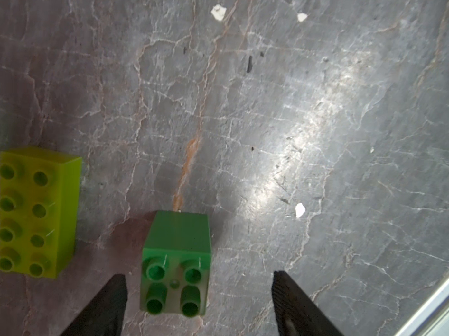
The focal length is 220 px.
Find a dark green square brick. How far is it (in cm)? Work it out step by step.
Pixel: (175, 263)
Endpoints: (141, 261), (210, 267)
Size in pixels = √((210 - 141)² + (267 - 261)²) = 69 px
Actual size ≈ 3.1 cm
Depth = focal length × actual size / size in pixels = 220 × 3.1 / 69 = 9.9 cm
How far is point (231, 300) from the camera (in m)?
0.15
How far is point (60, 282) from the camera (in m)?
0.14
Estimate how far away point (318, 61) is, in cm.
11.8
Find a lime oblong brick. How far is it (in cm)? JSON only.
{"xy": [36, 209], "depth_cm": 11.0}
